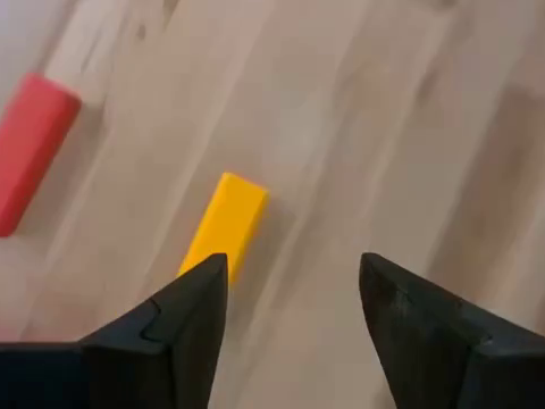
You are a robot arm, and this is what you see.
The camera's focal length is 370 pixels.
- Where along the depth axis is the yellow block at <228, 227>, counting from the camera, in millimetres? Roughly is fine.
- 166 mm
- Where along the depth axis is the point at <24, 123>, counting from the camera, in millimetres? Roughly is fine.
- 163 mm
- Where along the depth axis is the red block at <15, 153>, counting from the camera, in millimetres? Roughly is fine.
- 162 mm
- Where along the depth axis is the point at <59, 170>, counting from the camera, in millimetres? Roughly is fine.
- 177 mm
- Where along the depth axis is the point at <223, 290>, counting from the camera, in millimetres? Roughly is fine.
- 93 mm
